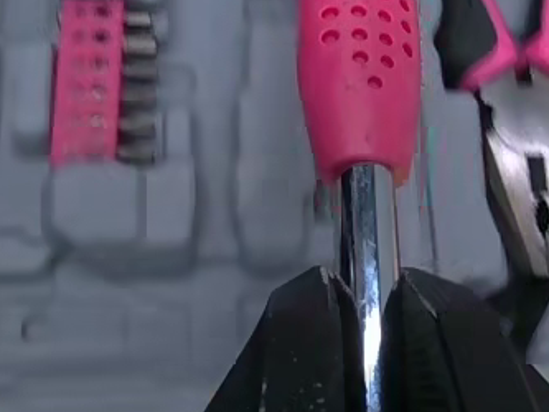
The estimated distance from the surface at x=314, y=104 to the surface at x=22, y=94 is 9 cm.
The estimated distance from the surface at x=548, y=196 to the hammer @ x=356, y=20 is 9 cm.
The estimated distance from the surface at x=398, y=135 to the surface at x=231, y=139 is 7 cm.
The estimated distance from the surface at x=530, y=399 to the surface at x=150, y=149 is 12 cm.
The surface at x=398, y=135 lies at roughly 10 cm from the camera.
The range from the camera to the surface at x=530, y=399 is 6 cm.
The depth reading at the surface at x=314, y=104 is 11 cm.
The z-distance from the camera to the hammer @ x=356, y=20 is 11 cm.
